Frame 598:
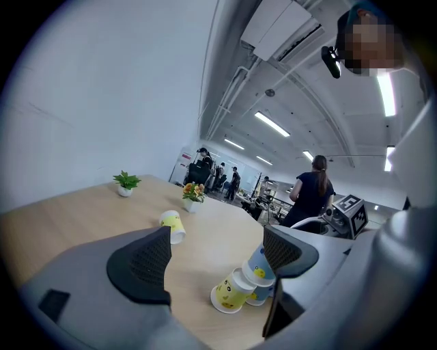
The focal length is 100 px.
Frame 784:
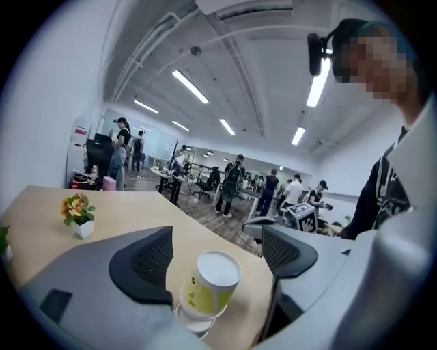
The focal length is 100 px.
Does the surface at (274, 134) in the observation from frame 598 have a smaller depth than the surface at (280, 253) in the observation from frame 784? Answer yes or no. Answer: No.
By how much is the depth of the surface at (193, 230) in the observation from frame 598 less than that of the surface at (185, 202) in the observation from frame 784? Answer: 2415 mm.
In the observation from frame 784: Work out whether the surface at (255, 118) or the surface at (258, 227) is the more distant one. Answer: The surface at (255, 118).
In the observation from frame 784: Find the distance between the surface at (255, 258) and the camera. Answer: 410 mm.
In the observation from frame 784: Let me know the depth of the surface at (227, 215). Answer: 2726 mm.
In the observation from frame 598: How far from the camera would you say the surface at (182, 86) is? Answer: 804 mm.
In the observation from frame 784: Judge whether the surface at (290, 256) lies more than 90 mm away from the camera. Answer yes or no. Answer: No.
